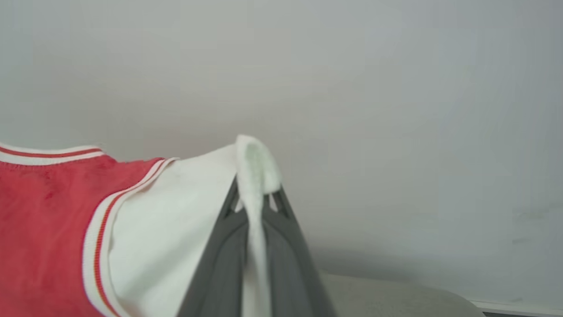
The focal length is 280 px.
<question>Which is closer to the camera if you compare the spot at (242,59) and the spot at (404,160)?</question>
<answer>The spot at (242,59)</answer>
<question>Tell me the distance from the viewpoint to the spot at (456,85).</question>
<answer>Approximately 16.0 inches</answer>
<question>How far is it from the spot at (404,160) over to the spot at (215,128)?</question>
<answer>Approximately 12.7 inches</answer>
